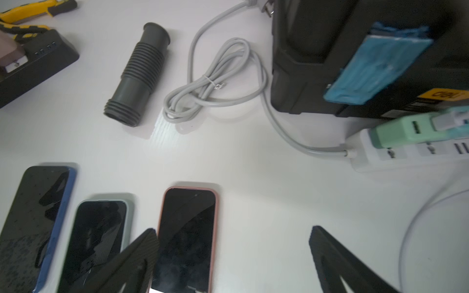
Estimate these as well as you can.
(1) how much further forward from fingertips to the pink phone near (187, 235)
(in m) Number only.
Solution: 0.071
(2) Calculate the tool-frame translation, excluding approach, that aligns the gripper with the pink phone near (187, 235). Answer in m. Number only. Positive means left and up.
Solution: (0.057, -0.099)
